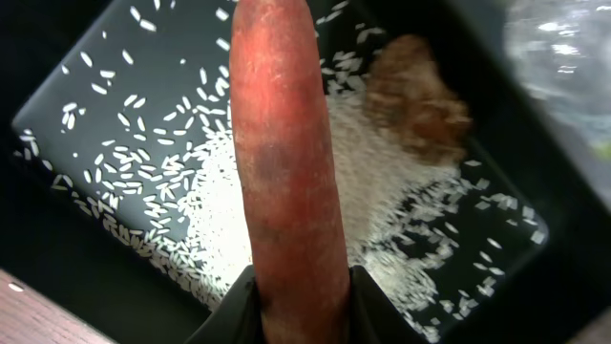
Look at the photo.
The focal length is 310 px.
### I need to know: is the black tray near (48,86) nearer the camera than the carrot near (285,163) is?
No.

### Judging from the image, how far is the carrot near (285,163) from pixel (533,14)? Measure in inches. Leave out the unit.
5.2

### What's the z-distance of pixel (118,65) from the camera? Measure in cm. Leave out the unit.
13.9

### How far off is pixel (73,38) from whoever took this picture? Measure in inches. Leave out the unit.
5.3

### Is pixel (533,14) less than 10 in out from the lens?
Yes.

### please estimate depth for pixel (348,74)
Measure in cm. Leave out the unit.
14.8

